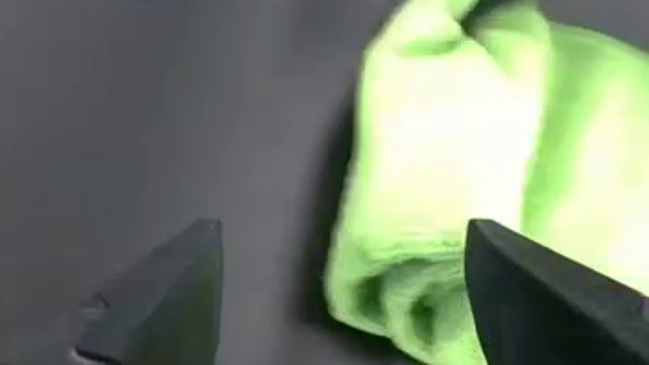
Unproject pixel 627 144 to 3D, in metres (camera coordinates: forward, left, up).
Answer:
(0.230, -0.113, 0.014)

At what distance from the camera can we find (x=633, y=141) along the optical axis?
0.231m

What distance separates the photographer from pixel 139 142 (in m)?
0.196

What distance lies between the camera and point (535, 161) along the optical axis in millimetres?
220

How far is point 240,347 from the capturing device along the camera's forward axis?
179mm

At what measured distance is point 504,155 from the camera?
0.191 m

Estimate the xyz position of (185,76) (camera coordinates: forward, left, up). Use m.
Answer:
(0.210, 0.050, 0.038)

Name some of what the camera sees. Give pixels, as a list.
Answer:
- towel [526, 211]

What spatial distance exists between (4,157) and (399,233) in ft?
0.412

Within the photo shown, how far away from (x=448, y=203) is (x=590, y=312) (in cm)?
10.5

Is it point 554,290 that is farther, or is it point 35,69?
point 35,69

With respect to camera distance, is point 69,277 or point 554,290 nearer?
point 554,290

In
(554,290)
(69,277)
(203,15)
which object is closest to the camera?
(554,290)

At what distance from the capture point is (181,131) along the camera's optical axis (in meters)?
0.201

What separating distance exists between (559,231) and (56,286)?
6.43 inches

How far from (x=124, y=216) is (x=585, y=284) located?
0.142 metres

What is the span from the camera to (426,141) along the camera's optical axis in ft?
0.617

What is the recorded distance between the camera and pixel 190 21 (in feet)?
0.720
